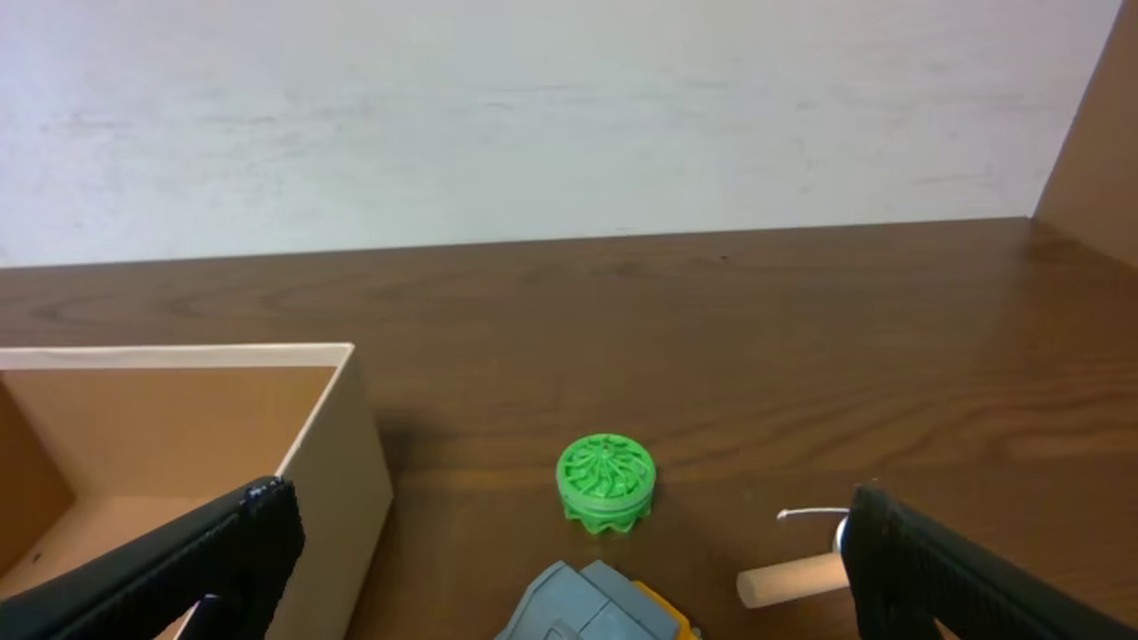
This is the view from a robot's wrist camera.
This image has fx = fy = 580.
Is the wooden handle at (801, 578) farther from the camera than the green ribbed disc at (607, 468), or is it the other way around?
green ribbed disc
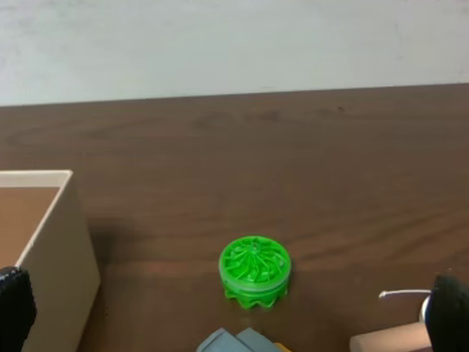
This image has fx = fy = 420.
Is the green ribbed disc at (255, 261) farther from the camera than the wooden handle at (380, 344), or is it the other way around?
green ribbed disc
